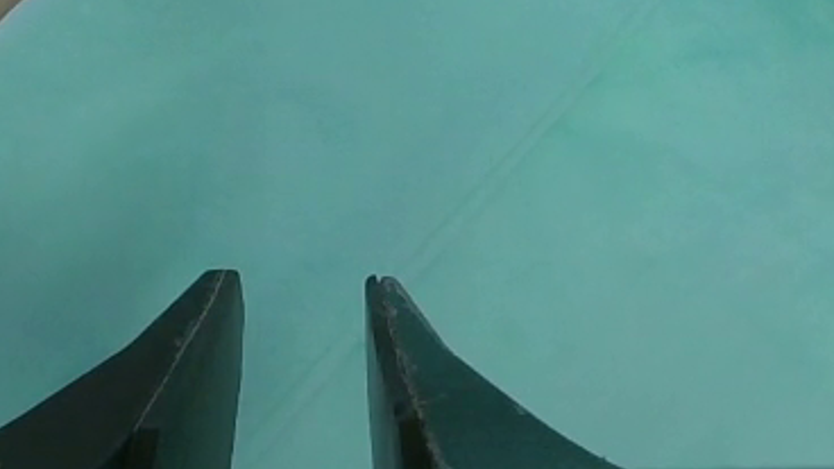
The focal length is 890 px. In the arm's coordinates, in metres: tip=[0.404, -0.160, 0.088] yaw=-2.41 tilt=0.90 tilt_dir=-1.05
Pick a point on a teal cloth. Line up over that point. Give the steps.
Teal cloth: at (467, 23)
Going straight down, the gripper lands at: (235, 250)
Error right in the image ≈ 0.063 m
Error up in the image ≈ 0.060 m
Image right, in the arm's axes = (cos(yaw), sin(yaw)) = (cos(-2.41), sin(-2.41)) = (-0.744, -0.668)
Image up, in the arm's axes = (-sin(yaw), cos(yaw)) = (0.668, -0.744)
Move = error right × image right + error up × image up = 0.063 × (-0.744, -0.668) + 0.060 × (0.668, -0.744) = (-0.007, -0.087) m
Target = tip + move = (0.404, -0.160) + (-0.007, -0.087) = (0.397, -0.247) m
Distance to move = √((-0.007)² + (-0.087)²) = 0.087 m
Already lined up (within 0.02 m)? 0.087 ≥ 0.02, so no
